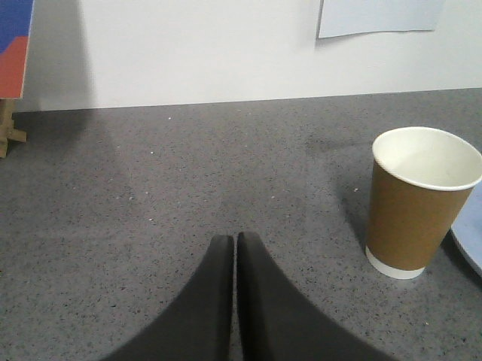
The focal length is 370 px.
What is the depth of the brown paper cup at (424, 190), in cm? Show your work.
Physical size ≈ 14.2 cm
Edge pixels: (419, 274), (429, 128)
Apparent size = √((429 - 419)² + (274 - 128)²) = 146 px
Depth = focal length × physical size / apparent size = 370 × 14.2 / 146 = 36.0 cm
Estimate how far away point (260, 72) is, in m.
0.669
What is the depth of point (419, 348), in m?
0.314
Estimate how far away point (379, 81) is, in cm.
68.8
